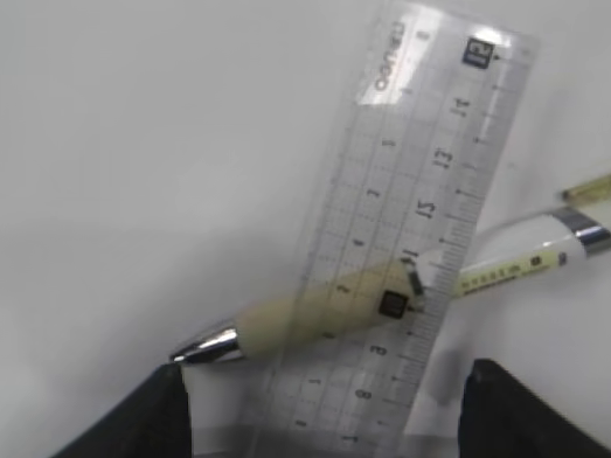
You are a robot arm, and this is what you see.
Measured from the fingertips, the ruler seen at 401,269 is 0.03 m away.
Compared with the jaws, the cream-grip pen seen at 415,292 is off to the right.
